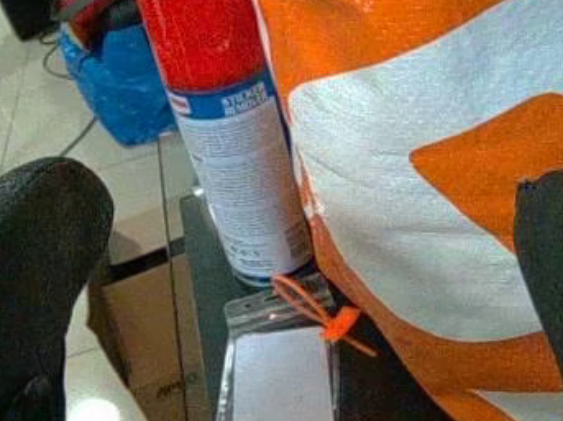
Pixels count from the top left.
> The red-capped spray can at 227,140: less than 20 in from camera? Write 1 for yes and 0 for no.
1
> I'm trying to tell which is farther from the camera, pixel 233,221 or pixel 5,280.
pixel 233,221
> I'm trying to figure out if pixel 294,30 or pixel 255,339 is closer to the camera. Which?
pixel 294,30
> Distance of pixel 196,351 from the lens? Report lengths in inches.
15.6
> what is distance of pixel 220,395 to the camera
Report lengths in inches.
14.6
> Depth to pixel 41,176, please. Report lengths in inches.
3.4
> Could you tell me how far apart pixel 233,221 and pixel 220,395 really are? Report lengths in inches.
3.9
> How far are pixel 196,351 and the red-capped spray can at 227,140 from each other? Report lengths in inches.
5.9
